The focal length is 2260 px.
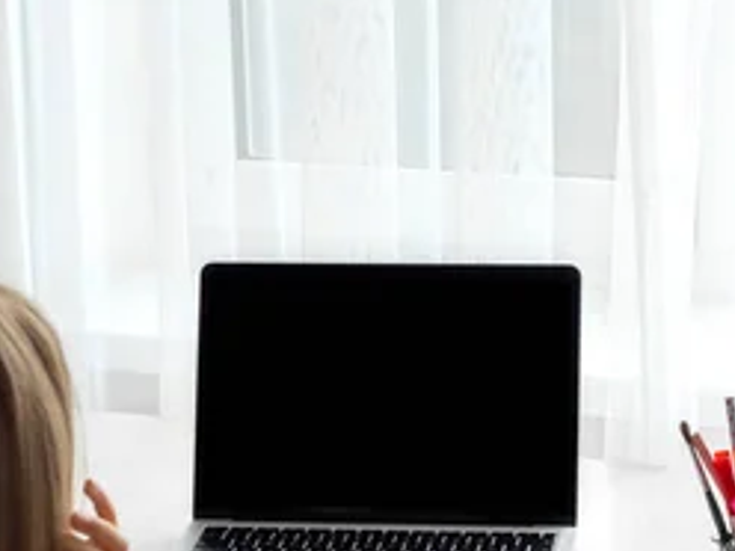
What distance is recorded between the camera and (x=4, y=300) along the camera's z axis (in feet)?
4.13

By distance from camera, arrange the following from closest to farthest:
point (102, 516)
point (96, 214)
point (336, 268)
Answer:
point (102, 516) < point (336, 268) < point (96, 214)

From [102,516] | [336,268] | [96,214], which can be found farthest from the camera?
[96,214]

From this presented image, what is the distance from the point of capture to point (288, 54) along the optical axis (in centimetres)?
216

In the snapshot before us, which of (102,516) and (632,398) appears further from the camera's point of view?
(632,398)

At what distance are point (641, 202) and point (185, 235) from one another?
1.52 feet

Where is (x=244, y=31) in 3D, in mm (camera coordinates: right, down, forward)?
(-117, -233, 2177)

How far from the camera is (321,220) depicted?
7.09 feet

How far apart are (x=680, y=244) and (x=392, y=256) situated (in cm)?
28

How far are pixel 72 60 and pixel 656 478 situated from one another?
719mm

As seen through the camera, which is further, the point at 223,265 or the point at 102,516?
the point at 223,265

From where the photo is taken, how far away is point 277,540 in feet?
5.82

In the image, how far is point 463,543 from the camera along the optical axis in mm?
1758

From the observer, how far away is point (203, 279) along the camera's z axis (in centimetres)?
182

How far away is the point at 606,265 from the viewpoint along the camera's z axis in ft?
6.95

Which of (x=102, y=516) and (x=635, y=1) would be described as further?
(x=635, y=1)

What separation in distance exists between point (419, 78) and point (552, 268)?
1.27ft

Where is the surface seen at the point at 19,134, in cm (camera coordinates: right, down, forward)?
(-35, -14, 227)

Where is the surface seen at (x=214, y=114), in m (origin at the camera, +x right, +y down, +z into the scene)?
(-0.15, -0.16, 2.19)

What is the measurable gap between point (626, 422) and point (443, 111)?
336 millimetres

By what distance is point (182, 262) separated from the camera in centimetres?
222

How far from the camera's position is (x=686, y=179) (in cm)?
202

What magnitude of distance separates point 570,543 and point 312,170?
1.78 ft
